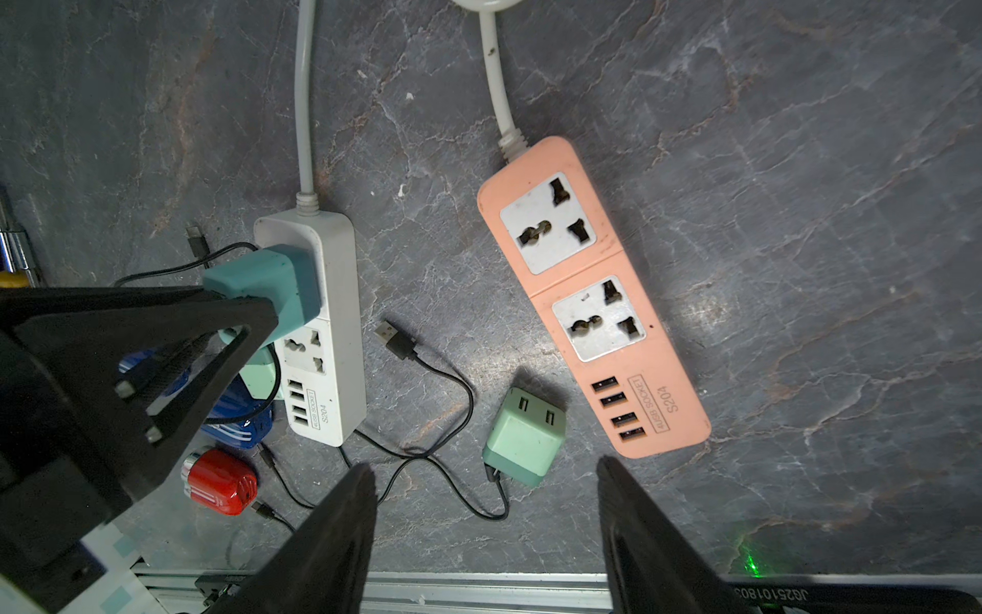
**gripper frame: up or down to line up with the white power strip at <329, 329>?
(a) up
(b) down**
(b)

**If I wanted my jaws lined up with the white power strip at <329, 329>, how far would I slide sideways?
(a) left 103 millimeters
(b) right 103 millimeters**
(a)

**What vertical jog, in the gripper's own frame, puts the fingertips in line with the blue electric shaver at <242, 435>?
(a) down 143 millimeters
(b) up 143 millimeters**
(a)

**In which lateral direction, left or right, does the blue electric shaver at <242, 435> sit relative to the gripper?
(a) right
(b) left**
(b)

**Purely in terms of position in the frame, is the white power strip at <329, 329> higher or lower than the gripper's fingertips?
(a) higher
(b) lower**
(a)

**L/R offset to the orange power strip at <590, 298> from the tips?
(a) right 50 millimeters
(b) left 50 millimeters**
(a)

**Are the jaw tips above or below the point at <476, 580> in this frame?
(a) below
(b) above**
(b)

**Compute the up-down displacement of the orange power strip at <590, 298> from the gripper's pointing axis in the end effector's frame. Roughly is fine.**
Up 14 millimeters

